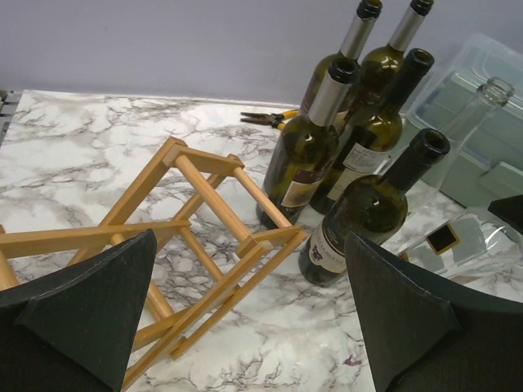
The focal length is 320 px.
> In image coordinates where y increases downward, which object has the bigger y value: the black cap at (344, 69) or the wine bottle at (371, 208)?
the wine bottle
> A puck slides from the wine bottle at (371, 208) horizontally toward the left border of the image. Will it go over the image's central vertical line?
yes
